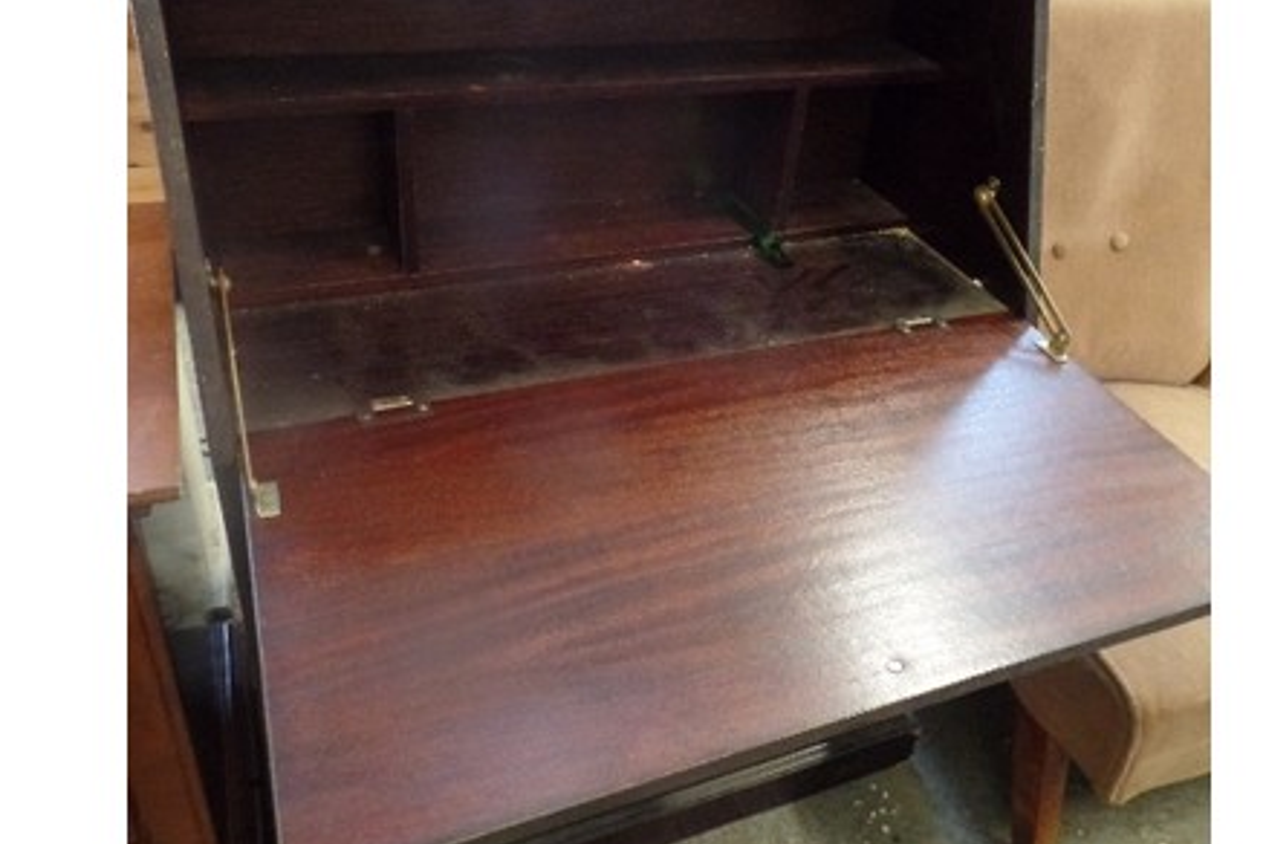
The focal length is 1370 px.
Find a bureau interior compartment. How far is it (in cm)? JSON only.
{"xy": [582, 137], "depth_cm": 130.3}
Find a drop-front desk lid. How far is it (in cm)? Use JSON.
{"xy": [686, 585], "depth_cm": 94.2}
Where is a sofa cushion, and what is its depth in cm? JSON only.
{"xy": [1131, 171], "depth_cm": 157.0}
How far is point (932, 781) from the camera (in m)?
1.588
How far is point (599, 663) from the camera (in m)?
0.882
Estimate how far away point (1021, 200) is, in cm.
124.1
